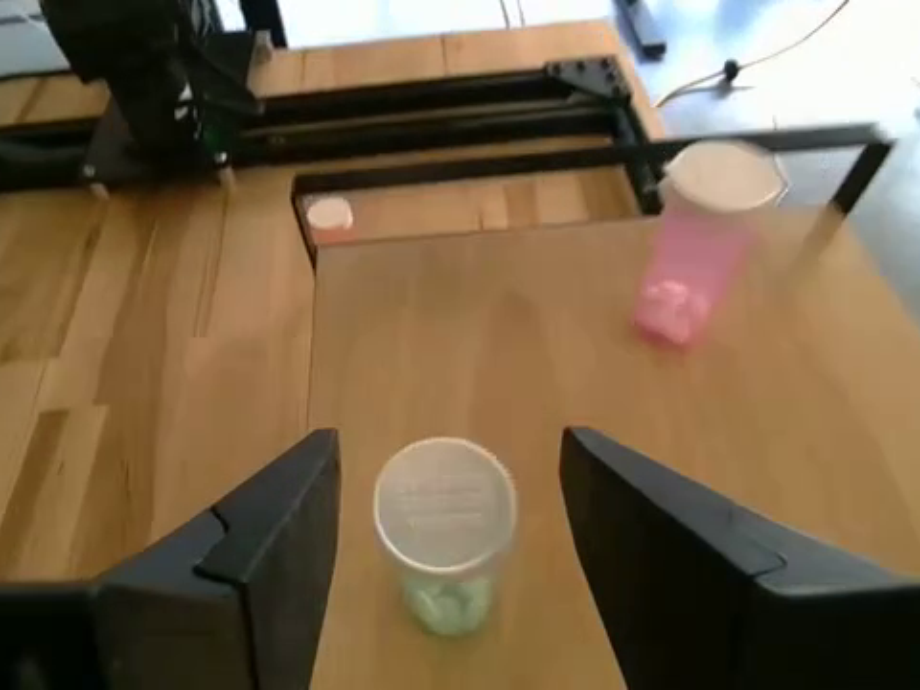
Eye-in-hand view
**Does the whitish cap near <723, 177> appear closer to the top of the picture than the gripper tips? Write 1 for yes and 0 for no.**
1.

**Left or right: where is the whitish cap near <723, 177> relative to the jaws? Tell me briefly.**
To bring the tool in line with the whitish cap near <723, 177>, nudge it right.

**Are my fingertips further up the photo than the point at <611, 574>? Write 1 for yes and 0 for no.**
1.

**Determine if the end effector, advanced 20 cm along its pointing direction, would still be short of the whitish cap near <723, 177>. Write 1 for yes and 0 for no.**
0

